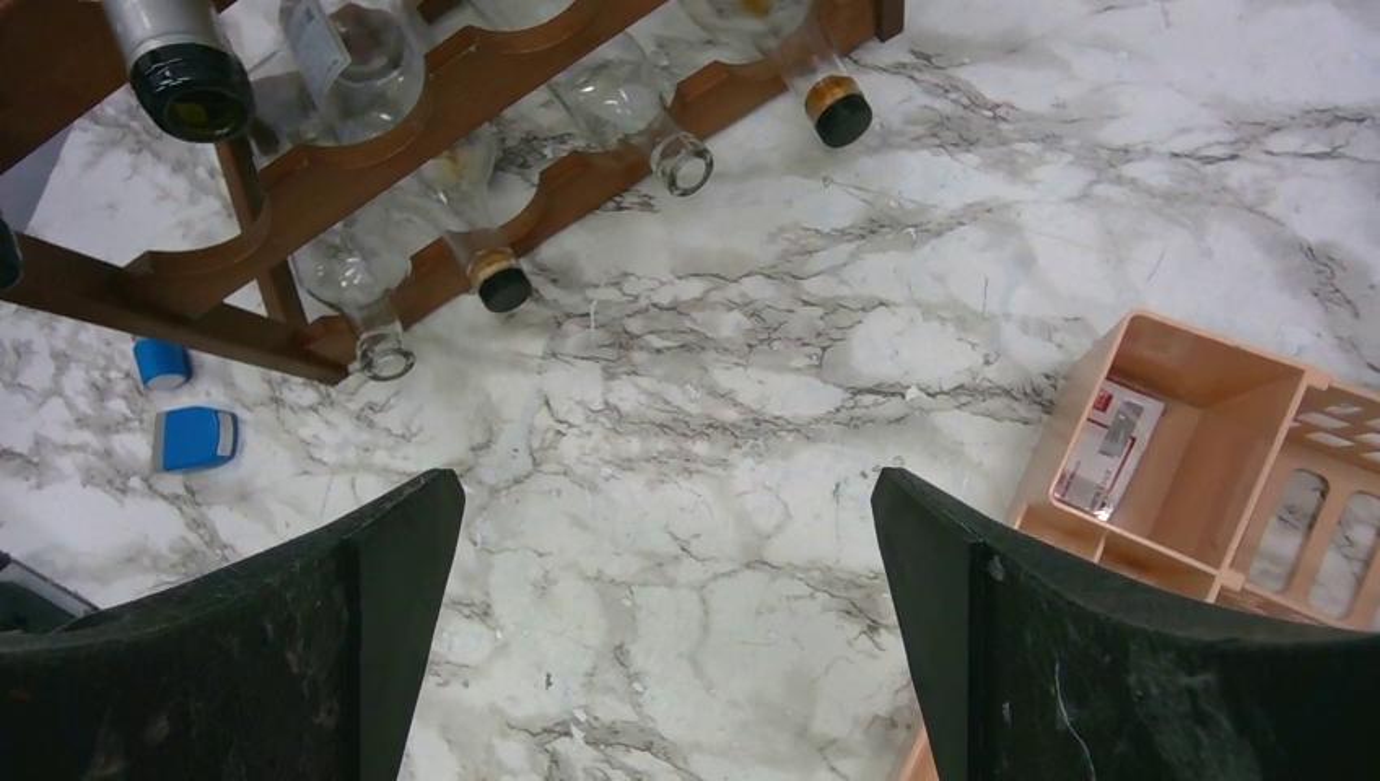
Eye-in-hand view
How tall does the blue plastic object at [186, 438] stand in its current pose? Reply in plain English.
I'd say 2.4 cm.
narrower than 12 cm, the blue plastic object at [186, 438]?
Yes
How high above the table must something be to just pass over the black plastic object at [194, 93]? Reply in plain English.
It reaches 26.1 cm.
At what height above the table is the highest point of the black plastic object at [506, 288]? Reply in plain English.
Its top is 5.8 cm up.
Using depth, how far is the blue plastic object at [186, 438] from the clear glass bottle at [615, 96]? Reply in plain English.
The distance is about 37.1 cm.
